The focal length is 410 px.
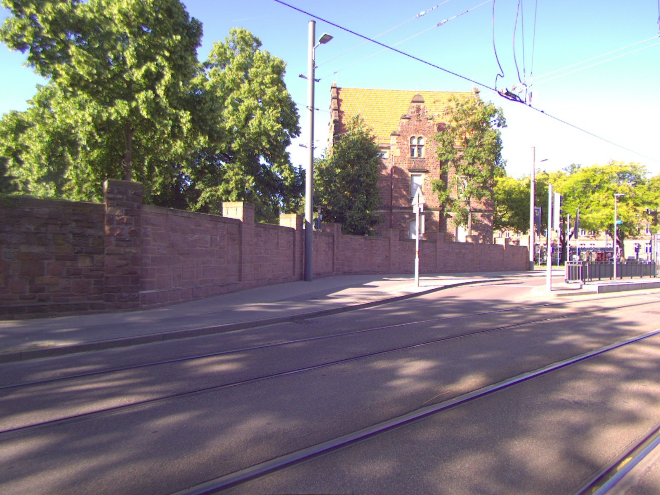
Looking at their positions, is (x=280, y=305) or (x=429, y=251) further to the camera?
(x=429, y=251)

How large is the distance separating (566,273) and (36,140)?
22243 mm

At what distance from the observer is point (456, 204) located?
40818 mm

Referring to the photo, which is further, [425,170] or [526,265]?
[425,170]

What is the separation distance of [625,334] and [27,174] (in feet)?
58.6

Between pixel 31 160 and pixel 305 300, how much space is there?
37.7 ft

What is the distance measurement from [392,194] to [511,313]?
113ft

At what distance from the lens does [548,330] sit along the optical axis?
26.8 feet

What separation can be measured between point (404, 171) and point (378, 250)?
2201 centimetres

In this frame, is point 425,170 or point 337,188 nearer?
point 337,188

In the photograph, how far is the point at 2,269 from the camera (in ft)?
24.9

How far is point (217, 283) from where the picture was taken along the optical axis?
11.6 meters

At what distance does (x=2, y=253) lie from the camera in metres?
7.57

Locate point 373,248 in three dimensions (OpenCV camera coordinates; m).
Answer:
(2.50, 0.06, 23.61)

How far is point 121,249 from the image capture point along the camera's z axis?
8746mm

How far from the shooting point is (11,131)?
52.8 ft

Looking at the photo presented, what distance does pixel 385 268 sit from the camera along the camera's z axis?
957 inches

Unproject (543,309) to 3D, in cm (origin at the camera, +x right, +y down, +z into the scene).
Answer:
(576, 161, 1122)

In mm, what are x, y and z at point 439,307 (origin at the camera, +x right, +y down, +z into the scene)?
(2925, 1534, 11024)

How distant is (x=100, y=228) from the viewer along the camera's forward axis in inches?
337

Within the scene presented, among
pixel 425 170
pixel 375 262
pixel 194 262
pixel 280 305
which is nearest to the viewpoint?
pixel 280 305

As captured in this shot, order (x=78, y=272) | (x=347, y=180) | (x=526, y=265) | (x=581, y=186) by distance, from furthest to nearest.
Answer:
(x=581, y=186) → (x=526, y=265) → (x=347, y=180) → (x=78, y=272)

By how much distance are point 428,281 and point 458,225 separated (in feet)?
94.3
